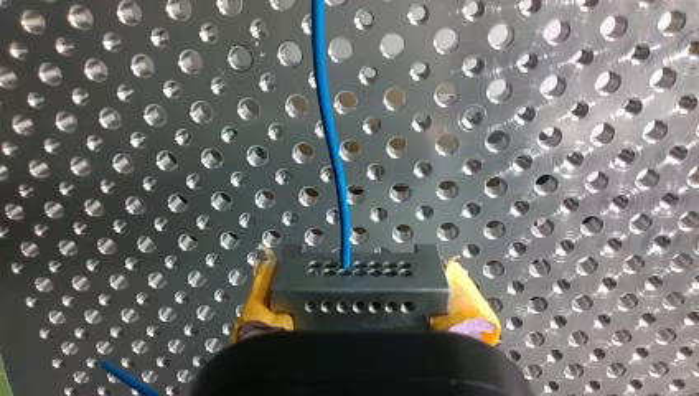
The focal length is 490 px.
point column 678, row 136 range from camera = 196mm.
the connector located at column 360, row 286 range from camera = 115mm.
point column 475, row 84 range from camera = 193mm.
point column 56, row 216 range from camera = 233mm.
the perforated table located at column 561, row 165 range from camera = 204mm.
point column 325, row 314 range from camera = 117mm.
